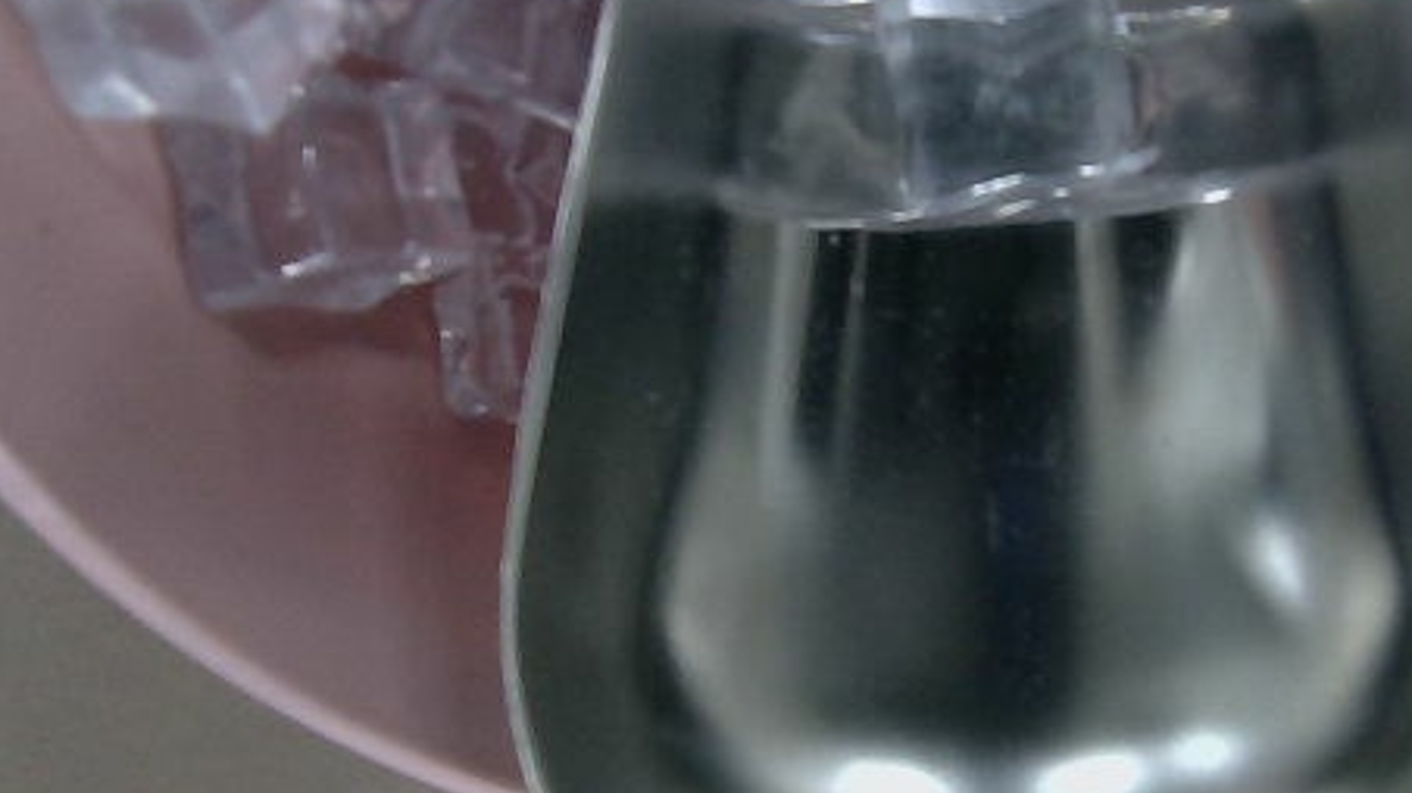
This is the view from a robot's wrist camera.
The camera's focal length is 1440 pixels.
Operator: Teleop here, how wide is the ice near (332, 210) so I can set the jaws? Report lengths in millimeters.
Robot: 29
